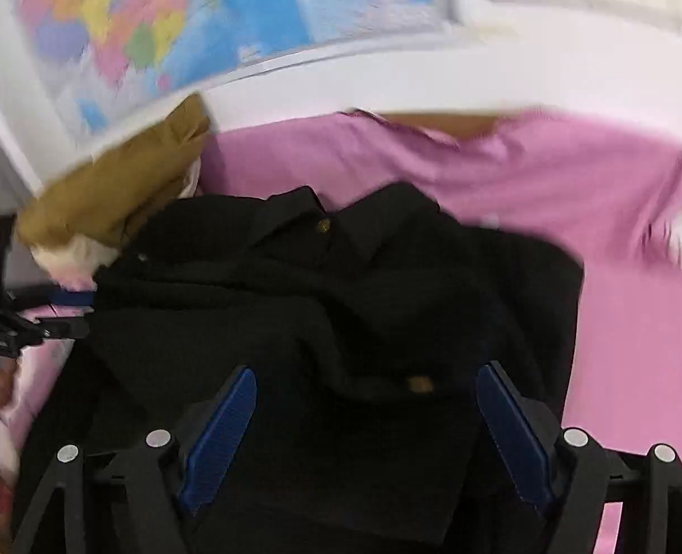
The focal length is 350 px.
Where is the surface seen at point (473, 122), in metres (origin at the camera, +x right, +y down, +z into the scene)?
(0.122, -0.146, 0.283)

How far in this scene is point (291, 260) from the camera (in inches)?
10.56

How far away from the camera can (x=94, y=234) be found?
1.093 feet

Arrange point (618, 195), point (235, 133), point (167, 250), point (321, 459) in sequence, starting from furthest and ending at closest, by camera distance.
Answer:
point (235, 133), point (167, 250), point (618, 195), point (321, 459)

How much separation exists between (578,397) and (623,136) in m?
0.23

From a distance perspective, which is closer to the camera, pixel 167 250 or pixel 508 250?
pixel 508 250

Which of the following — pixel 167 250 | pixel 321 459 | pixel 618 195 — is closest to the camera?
pixel 321 459

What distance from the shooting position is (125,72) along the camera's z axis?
0.42 meters

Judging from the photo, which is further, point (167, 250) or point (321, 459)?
point (167, 250)

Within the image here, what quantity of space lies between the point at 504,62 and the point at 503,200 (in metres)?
0.13

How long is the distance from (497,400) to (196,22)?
48.2 centimetres

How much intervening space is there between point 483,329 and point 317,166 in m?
0.29

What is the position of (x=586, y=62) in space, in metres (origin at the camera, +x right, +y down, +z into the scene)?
(0.203, -0.184, 0.192)

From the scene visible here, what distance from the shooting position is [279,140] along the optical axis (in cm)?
40.0

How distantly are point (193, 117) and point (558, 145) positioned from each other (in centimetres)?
43.8

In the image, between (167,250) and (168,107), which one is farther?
(168,107)

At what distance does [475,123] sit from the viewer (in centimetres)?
28.3

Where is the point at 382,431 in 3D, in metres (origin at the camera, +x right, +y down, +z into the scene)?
(0.018, 0.070, 0.144)

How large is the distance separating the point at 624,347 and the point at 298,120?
0.39 metres

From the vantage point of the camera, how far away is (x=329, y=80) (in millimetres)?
327

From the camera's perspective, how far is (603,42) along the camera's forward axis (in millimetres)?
171

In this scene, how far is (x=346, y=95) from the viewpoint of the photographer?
1.087ft

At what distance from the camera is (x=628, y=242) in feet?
0.74
